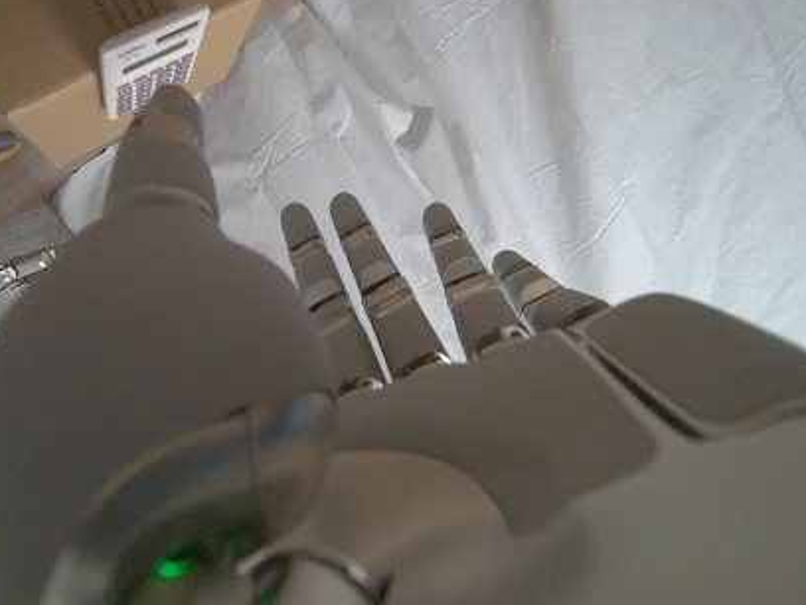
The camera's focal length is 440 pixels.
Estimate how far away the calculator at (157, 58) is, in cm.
22.2
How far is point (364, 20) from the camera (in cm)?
68.1
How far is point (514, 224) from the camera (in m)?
0.722
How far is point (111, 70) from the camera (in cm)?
22.0
